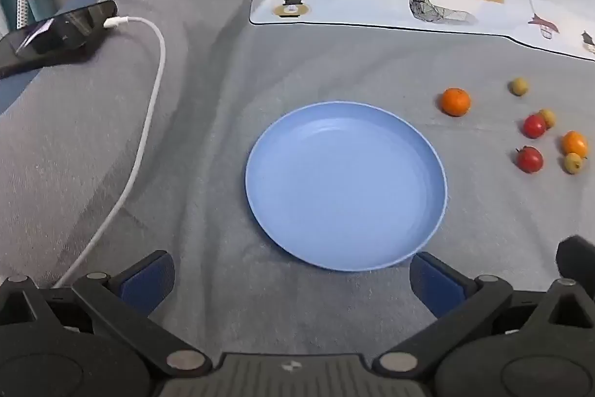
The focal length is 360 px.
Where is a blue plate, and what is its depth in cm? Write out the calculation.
Pixel: (346, 187)
Edge pixels: (245, 186), (446, 186)
Apparent size = 446 - 245 = 201 px
Real size: about 19.8 cm
Depth = focal length * real size / apparent size = 360 * 19.8 / 201 = 35.5 cm
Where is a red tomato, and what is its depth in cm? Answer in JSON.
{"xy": [528, 159], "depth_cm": 36.3}
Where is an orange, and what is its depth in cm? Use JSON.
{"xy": [455, 102], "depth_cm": 41.9}
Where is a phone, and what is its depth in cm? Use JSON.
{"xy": [65, 38], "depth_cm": 24.8}
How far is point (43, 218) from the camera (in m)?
0.186
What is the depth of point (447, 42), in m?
0.514
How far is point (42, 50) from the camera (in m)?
0.243
